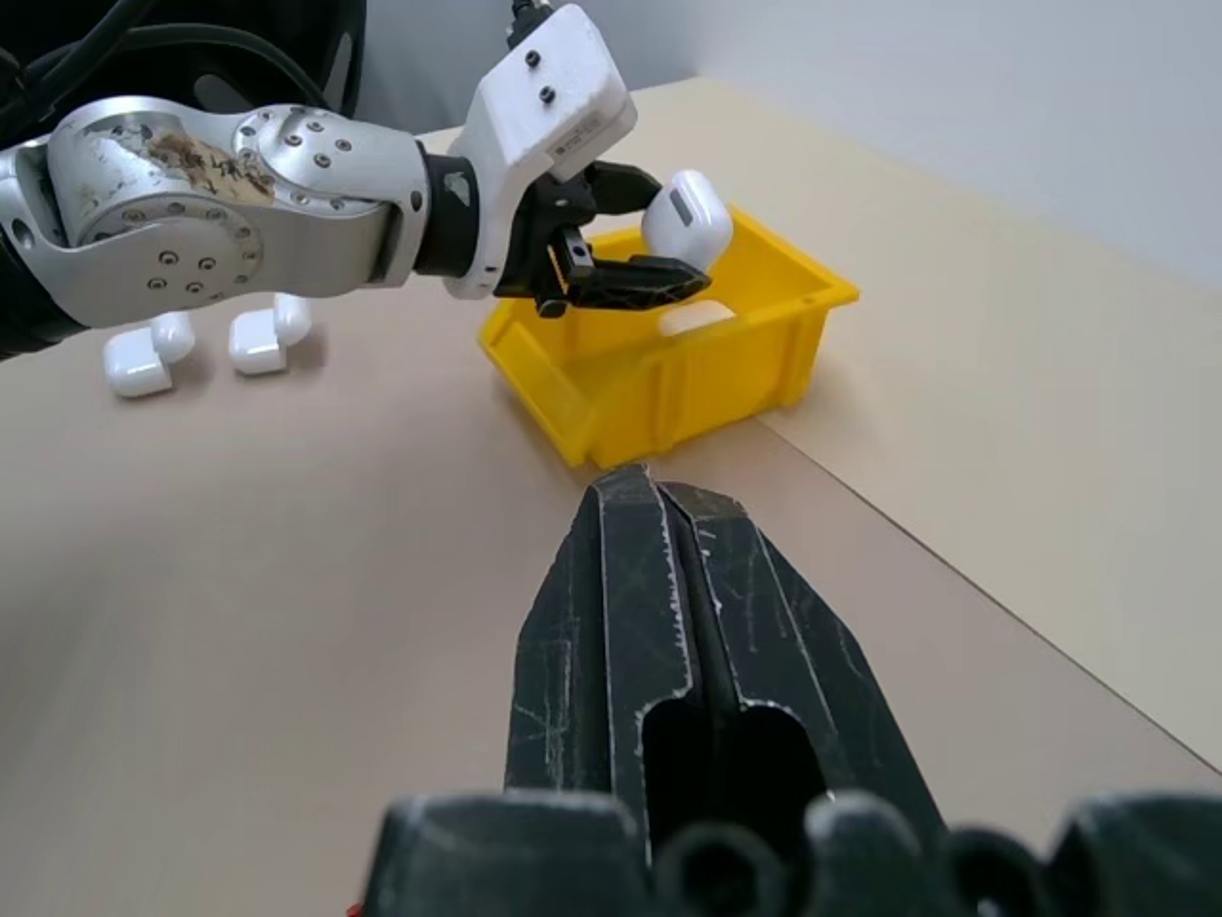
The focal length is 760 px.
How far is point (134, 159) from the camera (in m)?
0.239
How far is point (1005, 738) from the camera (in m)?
0.288
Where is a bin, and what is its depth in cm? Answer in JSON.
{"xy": [657, 363], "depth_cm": 34.0}
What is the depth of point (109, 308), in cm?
26.1
